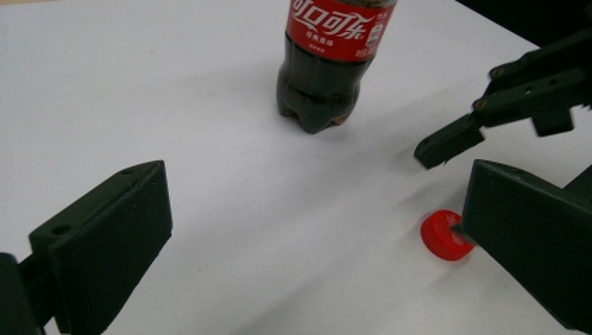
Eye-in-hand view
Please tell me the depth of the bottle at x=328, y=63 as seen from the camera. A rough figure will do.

18 centimetres.

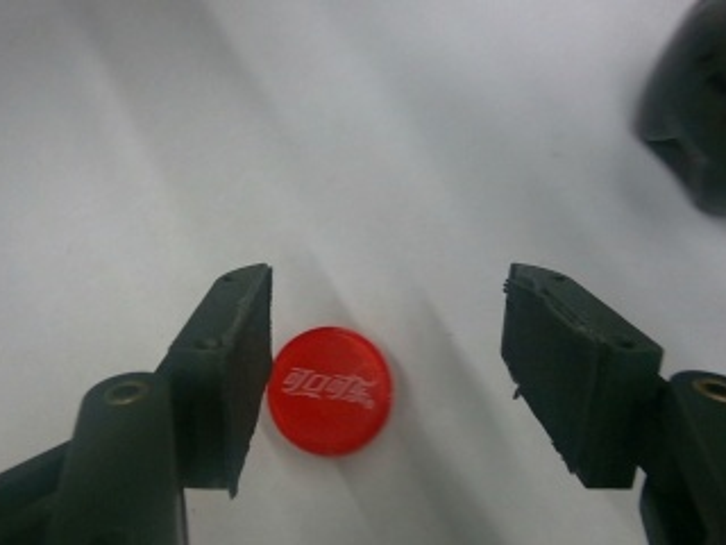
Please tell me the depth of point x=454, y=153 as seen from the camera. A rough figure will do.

14 centimetres.

